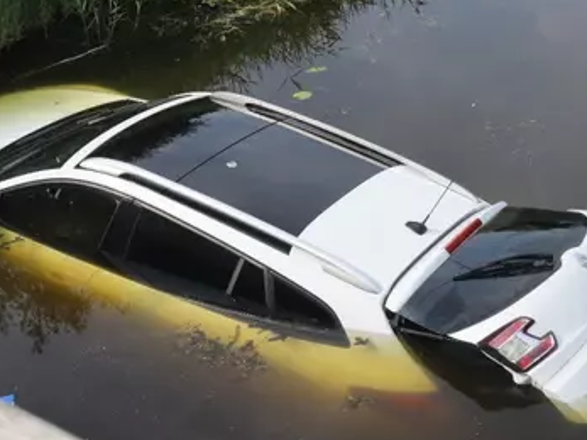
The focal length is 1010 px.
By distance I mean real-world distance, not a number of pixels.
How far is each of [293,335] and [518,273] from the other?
1144 millimetres

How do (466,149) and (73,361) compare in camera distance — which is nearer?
(73,361)

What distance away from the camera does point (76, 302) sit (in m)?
5.61

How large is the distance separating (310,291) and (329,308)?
0.39 feet

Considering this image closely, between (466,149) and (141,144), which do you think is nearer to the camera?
(141,144)

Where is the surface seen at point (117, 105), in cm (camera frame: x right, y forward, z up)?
(-126, 724, 82)

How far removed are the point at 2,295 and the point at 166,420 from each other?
143 centimetres

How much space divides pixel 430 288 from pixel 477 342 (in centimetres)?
39

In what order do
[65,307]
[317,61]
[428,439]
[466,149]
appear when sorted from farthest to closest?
[317,61] → [466,149] → [65,307] → [428,439]

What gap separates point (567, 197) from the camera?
6741 millimetres

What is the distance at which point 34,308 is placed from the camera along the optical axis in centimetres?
576

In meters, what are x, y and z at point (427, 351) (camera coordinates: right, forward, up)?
(0.63, 4.73, -0.61)

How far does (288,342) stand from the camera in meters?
5.00

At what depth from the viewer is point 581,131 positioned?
298 inches

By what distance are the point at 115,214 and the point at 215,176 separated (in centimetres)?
59

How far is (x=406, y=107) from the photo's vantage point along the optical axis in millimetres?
8028

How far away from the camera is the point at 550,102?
8016mm

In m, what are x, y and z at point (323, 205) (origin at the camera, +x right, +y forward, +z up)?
(0.16, 5.15, 0.07)

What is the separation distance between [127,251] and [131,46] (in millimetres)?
4170

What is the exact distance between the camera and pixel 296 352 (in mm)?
4968

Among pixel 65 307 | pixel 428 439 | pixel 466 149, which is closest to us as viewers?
pixel 428 439

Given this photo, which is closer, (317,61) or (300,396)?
(300,396)

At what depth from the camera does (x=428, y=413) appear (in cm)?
482
